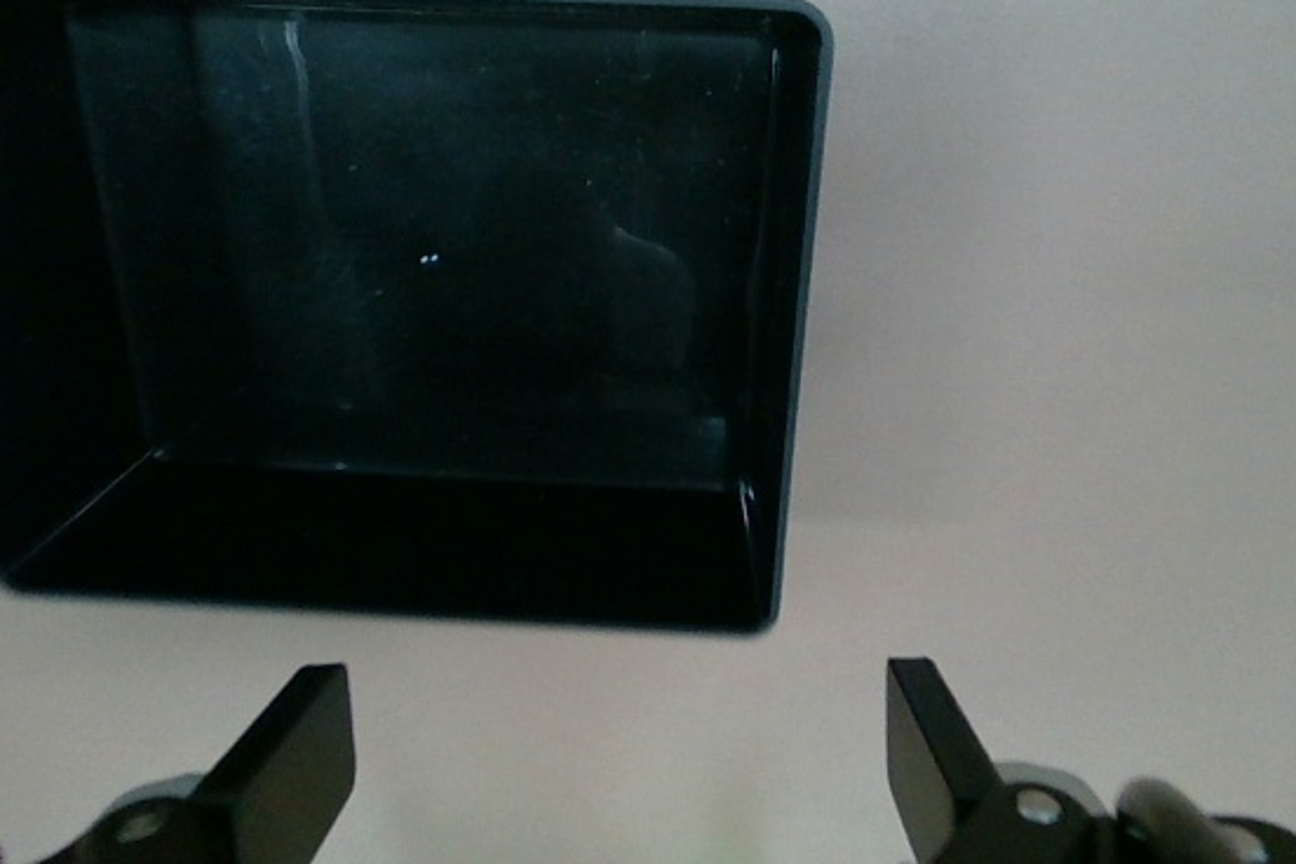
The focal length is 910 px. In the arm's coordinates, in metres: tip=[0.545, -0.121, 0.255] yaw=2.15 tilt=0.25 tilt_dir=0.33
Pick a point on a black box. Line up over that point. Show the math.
Black box: pixel (790, 297)
Spot straight below the gripper: (685, 267)
Error right in the image: about 0.042 m
Error up in the image: about 0.011 m (measured parallel to the ground, though from here the point appears below the landing spot)
Image right, in the arm's axes = (cos(yaw), sin(yaw)) = (cos(2.15), sin(2.15)) = (-0.547, 0.837)
Image up, in the arm's axes = (-sin(yaw), cos(yaw)) = (-0.837, -0.547)
Move = error right * image right + error up * image up = 0.042 * (-0.547, 0.837) + 0.011 * (-0.837, -0.547) = (-0.032, 0.029) m
Target = tip + move = (0.545, -0.121) + (-0.032, 0.029) = (0.513, -0.092) m
Length of the move = sqrt((-0.032)^2 + 0.029^2) = 0.043 m
Lined up before the move (within 0.02 m)? 0.043 >= 0.02, so no
